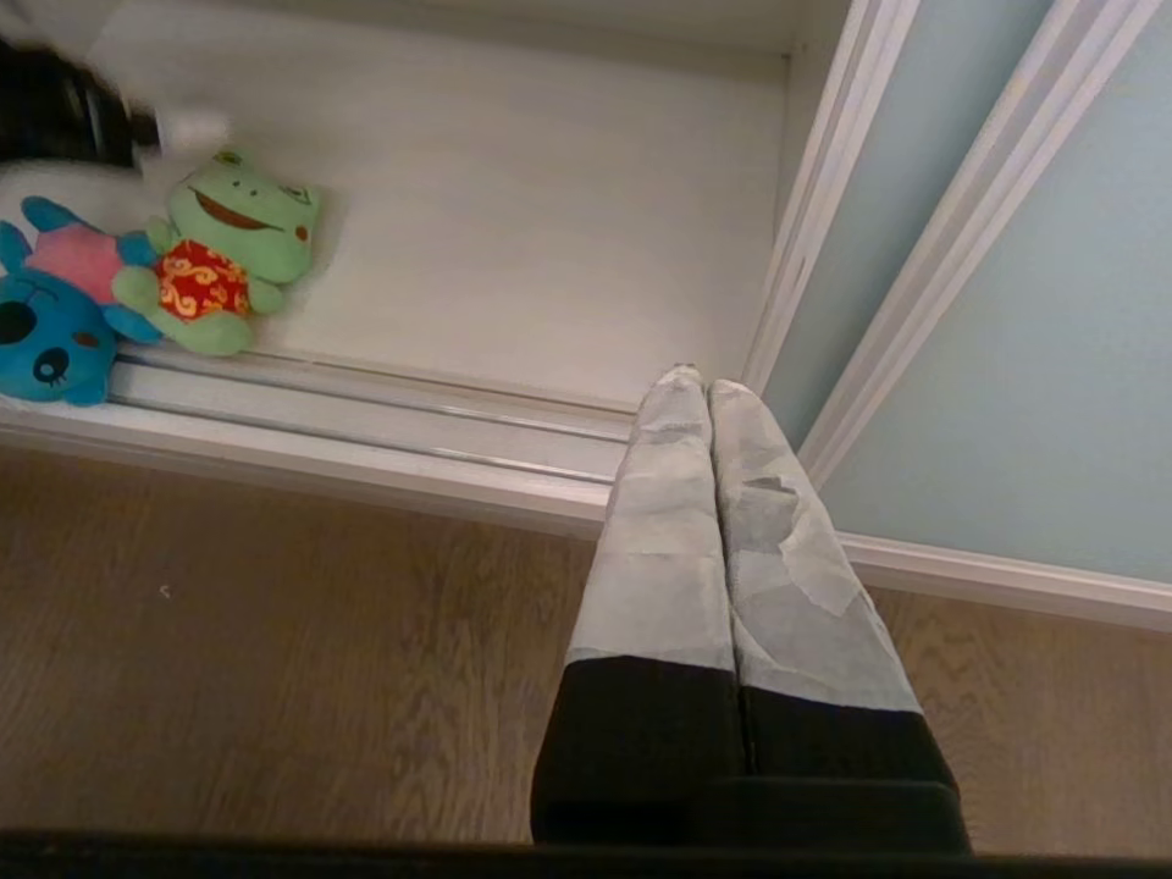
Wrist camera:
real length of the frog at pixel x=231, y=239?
I make the frog at pixel x=231, y=239 about 174 millimeters.
